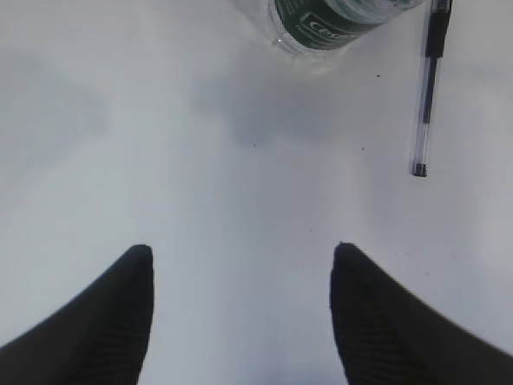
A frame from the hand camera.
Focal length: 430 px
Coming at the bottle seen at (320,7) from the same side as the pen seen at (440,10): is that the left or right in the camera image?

right

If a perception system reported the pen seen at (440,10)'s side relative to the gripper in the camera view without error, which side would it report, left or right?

right

